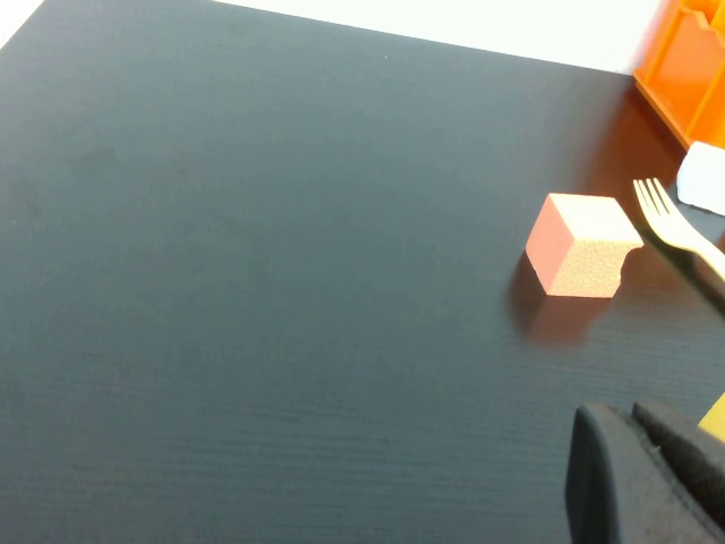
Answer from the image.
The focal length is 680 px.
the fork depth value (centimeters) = 41.8
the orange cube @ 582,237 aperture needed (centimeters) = 5.4
